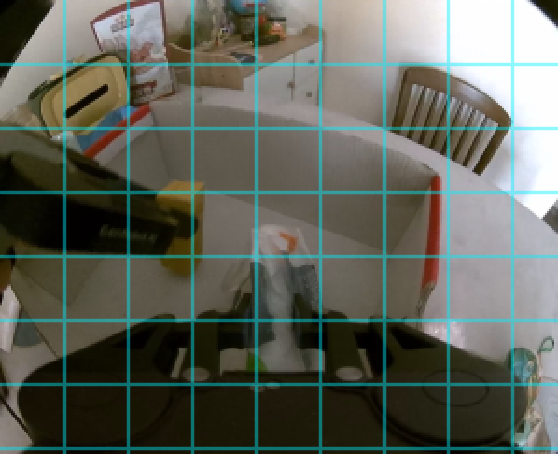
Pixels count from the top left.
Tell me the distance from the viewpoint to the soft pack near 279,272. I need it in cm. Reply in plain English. The soft pack near 279,272 lies at roughly 13.5 cm from the camera.
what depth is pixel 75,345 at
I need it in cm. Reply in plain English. Measured from the camera, pixel 75,345 is 17.8 cm away.
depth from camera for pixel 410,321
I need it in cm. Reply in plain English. The distance between the lens and pixel 410,321 is 11.7 cm.
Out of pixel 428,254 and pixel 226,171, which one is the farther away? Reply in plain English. Between pixel 428,254 and pixel 226,171, the greater distance from the camera belongs to pixel 226,171.
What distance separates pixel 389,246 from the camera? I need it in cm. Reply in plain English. From where the picture was taken, pixel 389,246 is about 23.0 cm away.
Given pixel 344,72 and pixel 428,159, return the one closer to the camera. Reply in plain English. Of pixel 344,72 and pixel 428,159, the lower depth value goes to pixel 428,159.
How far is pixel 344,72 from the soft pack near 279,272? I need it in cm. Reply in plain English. The distance from pixel 344,72 to the soft pack near 279,272 is 102.4 cm.
